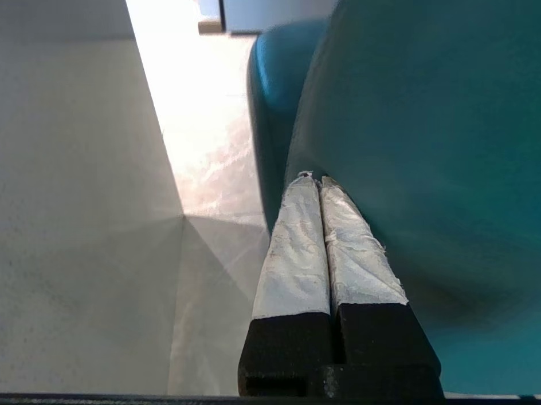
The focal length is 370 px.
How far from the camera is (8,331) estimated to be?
330 mm

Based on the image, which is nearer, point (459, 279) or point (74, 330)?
point (459, 279)

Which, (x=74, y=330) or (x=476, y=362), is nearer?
(x=476, y=362)

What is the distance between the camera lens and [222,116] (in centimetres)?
140.3

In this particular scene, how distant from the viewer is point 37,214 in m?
0.391

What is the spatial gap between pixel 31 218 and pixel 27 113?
0.106 meters

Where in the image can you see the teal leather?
[462,139]

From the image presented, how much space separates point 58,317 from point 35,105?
232mm

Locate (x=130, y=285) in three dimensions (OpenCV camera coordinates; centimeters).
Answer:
(-25.7, 15.3, 69.2)

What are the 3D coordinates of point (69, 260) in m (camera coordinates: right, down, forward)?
(-0.244, 0.071, 0.459)

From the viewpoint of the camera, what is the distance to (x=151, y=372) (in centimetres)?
75.8

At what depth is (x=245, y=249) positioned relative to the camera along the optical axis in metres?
1.035

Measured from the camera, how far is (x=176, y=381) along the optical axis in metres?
0.812

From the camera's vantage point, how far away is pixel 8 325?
1.084 feet

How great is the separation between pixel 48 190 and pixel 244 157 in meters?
0.910

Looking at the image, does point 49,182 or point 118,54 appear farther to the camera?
point 118,54

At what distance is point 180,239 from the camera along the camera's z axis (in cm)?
104.6

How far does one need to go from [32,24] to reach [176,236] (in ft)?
2.265
